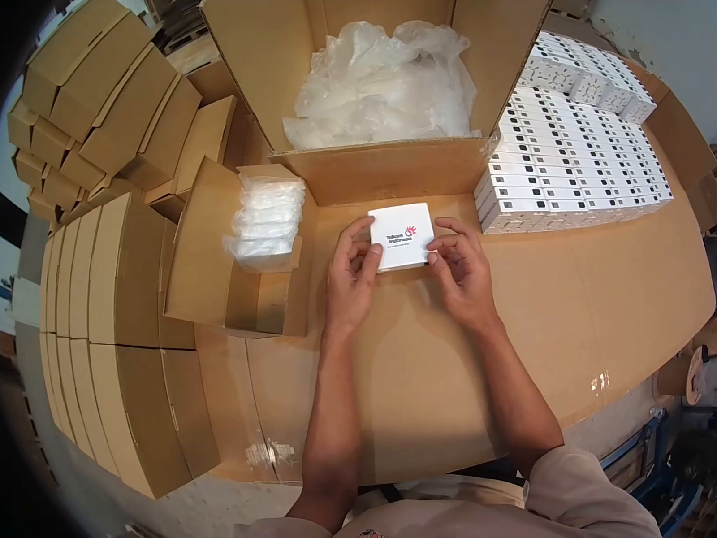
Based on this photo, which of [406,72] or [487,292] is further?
[406,72]

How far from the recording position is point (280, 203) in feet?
1.17

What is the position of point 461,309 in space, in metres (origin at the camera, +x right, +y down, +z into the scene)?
(0.125, 0.051, 0.317)

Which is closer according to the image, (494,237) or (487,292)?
(487,292)

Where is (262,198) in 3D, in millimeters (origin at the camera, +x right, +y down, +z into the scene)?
(-135, -95, 357)

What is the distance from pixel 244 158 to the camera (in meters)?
0.50

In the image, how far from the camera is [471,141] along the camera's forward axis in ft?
0.99

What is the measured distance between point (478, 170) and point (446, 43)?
0.25 m

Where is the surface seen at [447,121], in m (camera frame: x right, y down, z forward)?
(0.144, -0.250, 0.400)

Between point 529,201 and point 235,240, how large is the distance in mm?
416

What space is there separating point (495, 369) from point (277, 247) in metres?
0.33

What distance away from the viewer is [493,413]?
0.32 meters

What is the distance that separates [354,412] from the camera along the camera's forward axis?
33.9cm

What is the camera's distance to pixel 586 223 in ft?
1.27

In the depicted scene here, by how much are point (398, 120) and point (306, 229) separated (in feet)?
0.75

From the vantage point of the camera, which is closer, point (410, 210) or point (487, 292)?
point (487, 292)

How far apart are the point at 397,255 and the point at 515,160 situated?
9.64 inches

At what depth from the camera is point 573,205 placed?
1.080ft

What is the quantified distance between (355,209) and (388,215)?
0.10 meters

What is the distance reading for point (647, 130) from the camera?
41.1cm

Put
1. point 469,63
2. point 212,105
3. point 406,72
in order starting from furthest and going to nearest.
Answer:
point 212,105 → point 406,72 → point 469,63

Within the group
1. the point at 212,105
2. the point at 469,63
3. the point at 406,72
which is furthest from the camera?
the point at 212,105

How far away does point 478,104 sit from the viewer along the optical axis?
0.33 metres
